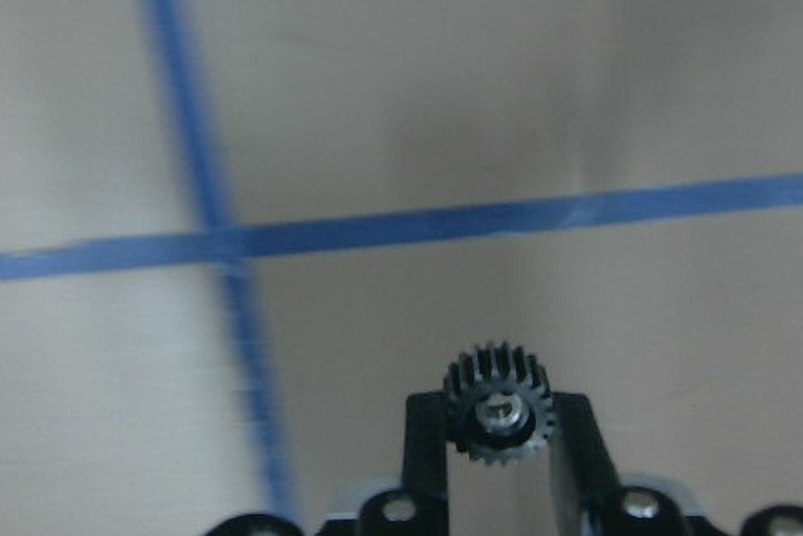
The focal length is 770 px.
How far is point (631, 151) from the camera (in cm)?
23.3
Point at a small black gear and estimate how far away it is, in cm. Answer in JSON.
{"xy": [501, 408], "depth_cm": 15.3}
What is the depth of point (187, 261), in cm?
23.7
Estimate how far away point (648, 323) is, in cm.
25.0
